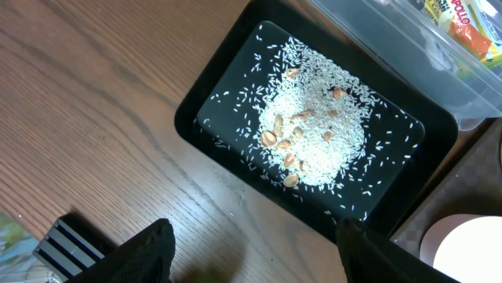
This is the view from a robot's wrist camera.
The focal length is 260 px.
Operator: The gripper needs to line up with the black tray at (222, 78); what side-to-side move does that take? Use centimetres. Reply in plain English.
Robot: It comes to 3.8 cm left.
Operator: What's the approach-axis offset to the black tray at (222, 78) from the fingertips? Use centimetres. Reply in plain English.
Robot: 25.1 cm along the approach axis.
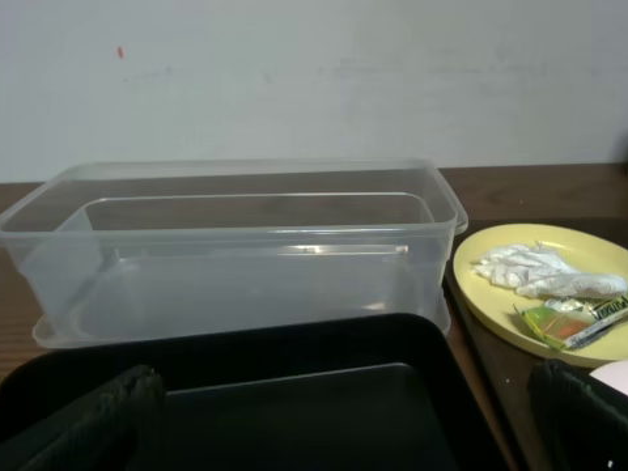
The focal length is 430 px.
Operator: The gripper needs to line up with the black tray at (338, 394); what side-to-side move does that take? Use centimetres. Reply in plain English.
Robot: It comes to 0.3 cm left.
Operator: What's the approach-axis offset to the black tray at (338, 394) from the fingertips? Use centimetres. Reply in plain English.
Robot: 14.0 cm along the approach axis.
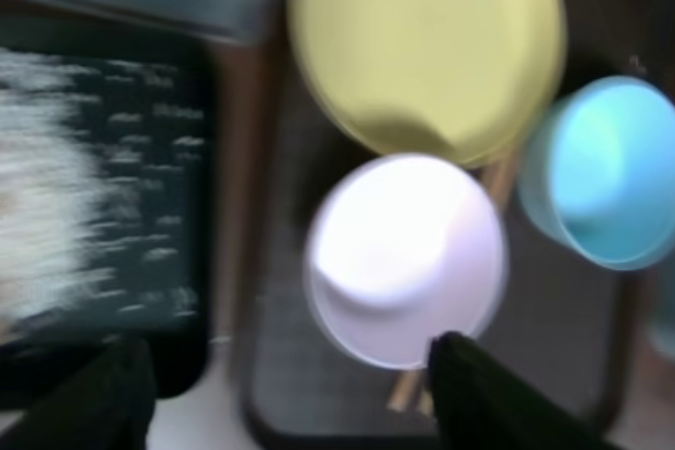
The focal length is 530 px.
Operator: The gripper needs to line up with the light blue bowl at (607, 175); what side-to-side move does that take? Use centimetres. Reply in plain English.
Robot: It comes to 23.7 cm right.
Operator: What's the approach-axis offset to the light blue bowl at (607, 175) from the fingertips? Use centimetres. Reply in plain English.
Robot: 27.5 cm along the approach axis.
